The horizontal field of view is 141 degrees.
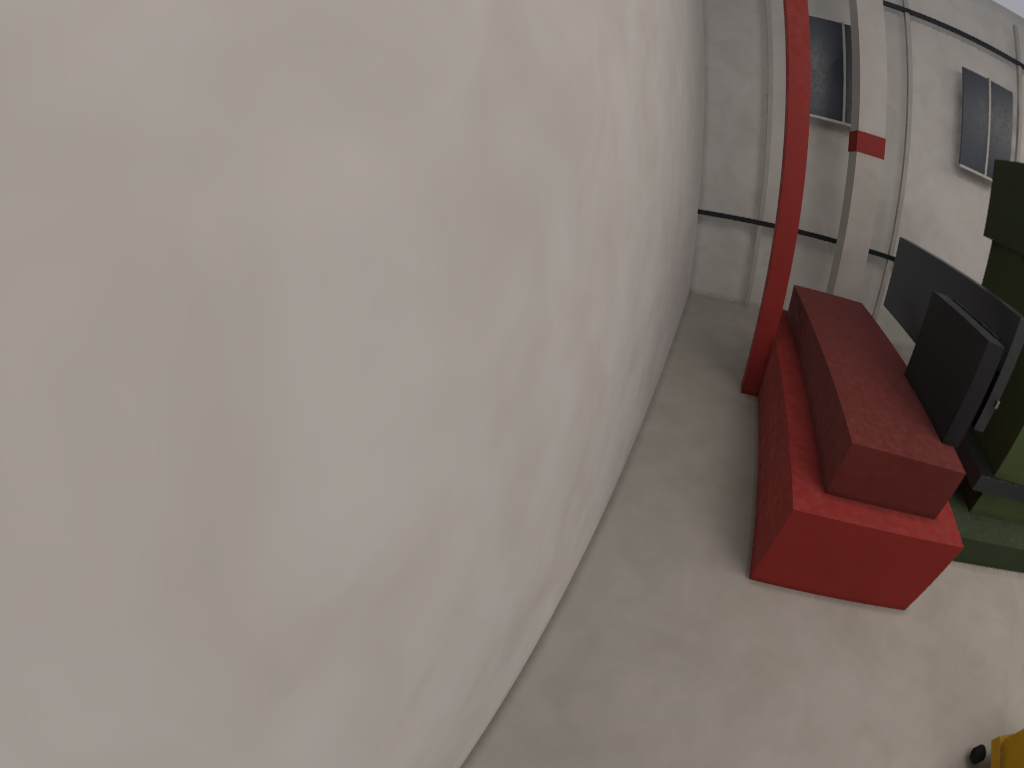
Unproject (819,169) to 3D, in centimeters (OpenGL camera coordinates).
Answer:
(365.1, 254.7, -353.2)

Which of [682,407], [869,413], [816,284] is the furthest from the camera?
[816,284]

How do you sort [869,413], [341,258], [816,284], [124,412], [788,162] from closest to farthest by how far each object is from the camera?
[124,412], [341,258], [869,413], [788,162], [816,284]

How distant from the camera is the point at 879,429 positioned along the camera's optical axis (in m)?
1.35

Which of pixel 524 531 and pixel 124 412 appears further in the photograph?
pixel 524 531

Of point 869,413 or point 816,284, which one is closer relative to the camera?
point 869,413

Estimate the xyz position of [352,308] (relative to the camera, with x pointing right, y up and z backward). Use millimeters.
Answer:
(-146, 69, -359)

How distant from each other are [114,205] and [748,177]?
217.91 inches

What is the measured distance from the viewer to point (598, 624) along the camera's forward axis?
1.63 meters

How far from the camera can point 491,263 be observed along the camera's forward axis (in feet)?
1.83

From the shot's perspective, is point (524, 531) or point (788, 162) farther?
point (788, 162)

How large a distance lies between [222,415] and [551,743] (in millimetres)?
1673

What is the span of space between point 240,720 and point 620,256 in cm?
136.6

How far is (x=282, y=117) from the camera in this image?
0.23 metres

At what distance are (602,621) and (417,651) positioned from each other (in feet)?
4.33

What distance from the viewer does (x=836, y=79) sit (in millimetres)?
2719

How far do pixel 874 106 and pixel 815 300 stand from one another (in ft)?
7.31

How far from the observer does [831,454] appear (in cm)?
150.9

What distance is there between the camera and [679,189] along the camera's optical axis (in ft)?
7.82

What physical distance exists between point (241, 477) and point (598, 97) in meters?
0.97

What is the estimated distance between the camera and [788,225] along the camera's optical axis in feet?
7.65

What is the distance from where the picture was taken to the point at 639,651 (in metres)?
1.49

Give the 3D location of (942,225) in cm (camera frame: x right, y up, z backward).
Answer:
(531.2, 195.6, -287.1)
